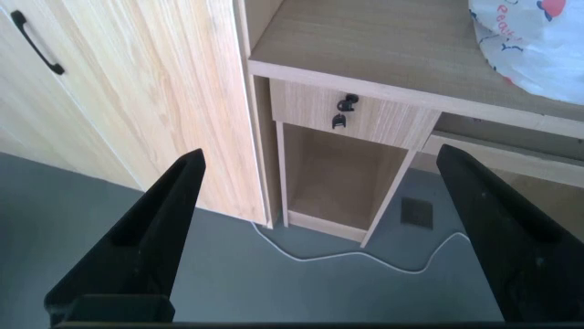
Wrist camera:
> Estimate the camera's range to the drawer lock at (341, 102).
approximately 0.493 m
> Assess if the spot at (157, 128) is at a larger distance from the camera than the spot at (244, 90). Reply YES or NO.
YES
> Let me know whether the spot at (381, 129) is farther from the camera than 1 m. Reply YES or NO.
NO
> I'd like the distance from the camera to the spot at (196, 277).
approximately 0.973 m
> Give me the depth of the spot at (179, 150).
approximately 0.750 m
